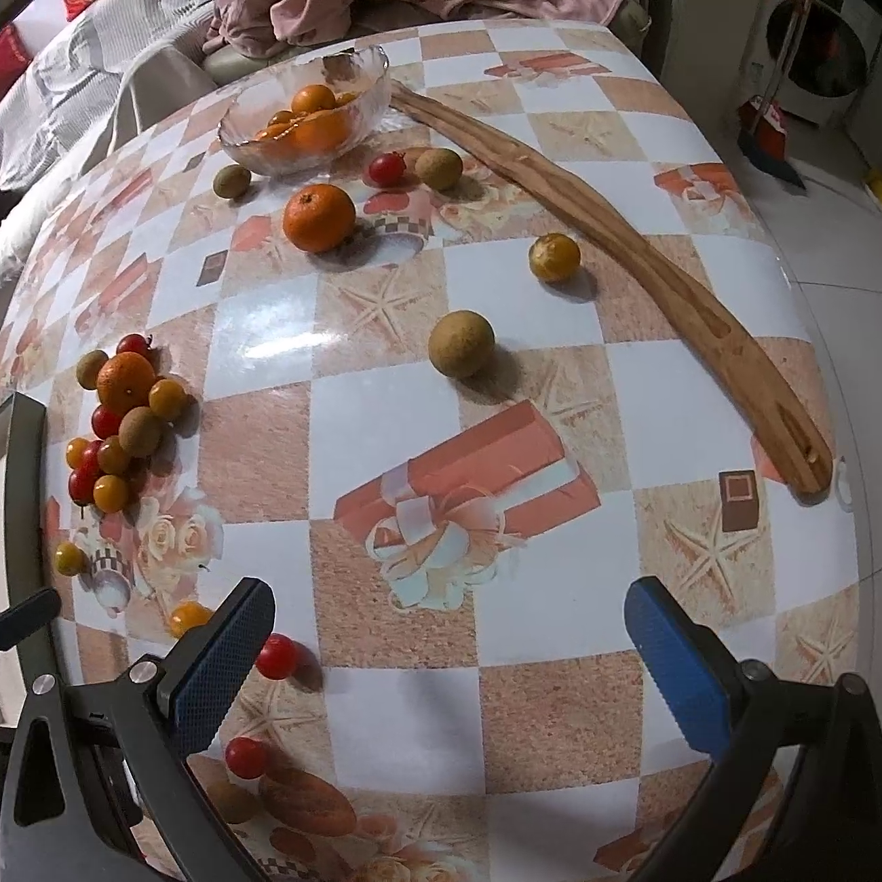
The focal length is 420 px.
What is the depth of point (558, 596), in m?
0.15
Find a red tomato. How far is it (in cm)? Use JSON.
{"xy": [385, 168], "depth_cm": 19.1}
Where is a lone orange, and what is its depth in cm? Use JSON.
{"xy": [319, 218], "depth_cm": 17.3}
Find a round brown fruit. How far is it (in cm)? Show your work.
Position in the image: (462, 343)
Edge pixels: (437, 370), (484, 319)
Size in pixels = sqrt((484 - 437)^2 + (370 - 319)^2) = 69 px
Physical size: about 2.7 cm
Depth = focal length * physical size / size in pixels = 420 * 2.7 / 69 = 16.4 cm
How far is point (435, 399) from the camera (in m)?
0.17
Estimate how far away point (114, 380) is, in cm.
16.7
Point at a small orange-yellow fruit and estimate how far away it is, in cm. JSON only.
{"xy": [555, 256], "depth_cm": 15.9}
